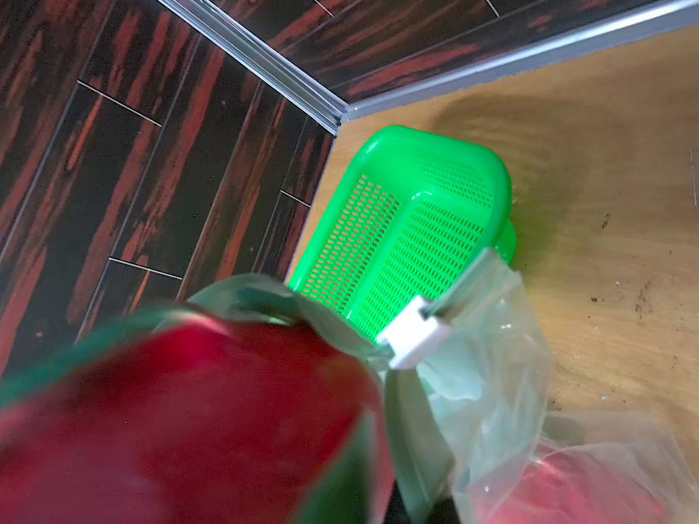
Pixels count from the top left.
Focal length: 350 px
- camera distance difference the green perforated basket @ (405, 222) vs pixel (637, 128): 20.9 cm
- sensor-to-pixel (415, 144) distance: 39.6 cm
- camera range to pixel (83, 217): 64.6 cm
